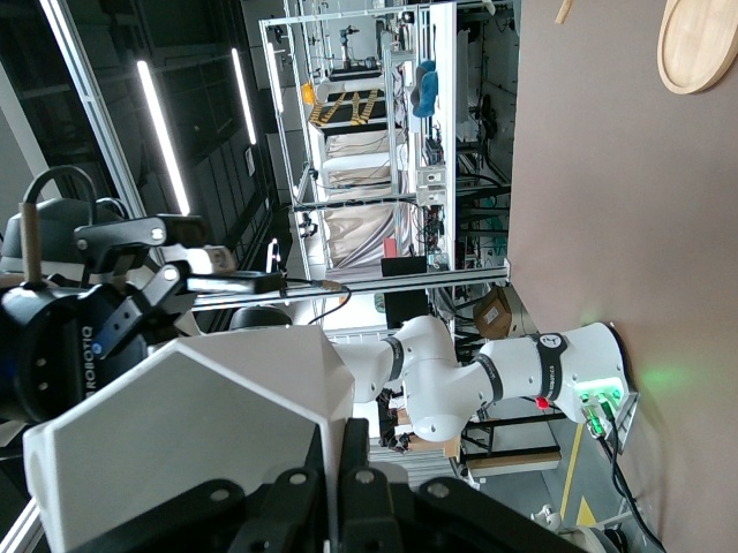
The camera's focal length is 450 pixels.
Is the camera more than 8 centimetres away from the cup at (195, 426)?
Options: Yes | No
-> Yes
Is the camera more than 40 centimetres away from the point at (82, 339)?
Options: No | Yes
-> No
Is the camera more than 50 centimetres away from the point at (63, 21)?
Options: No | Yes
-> Yes
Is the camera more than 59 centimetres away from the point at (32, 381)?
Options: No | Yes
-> No
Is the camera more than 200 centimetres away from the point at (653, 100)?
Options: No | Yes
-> No
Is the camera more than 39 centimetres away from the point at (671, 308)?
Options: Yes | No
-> Yes
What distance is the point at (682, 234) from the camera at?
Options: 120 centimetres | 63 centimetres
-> 63 centimetres
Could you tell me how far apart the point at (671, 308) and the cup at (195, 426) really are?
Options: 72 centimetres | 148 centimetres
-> 72 centimetres
